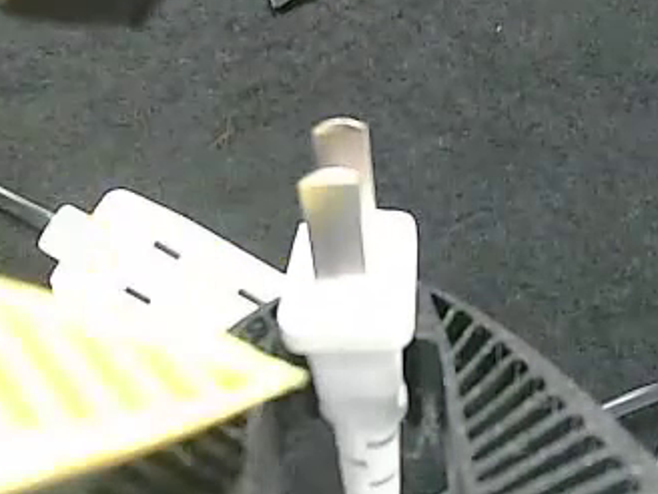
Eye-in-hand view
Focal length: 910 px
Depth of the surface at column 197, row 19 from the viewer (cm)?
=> about 24.5 cm
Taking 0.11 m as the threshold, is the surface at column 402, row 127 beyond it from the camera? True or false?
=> true
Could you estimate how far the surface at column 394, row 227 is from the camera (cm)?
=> about 11.0 cm
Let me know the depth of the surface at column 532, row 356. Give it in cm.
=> about 11.0 cm
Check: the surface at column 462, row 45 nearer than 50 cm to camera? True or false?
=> true
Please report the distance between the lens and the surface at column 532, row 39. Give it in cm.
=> about 25.8 cm
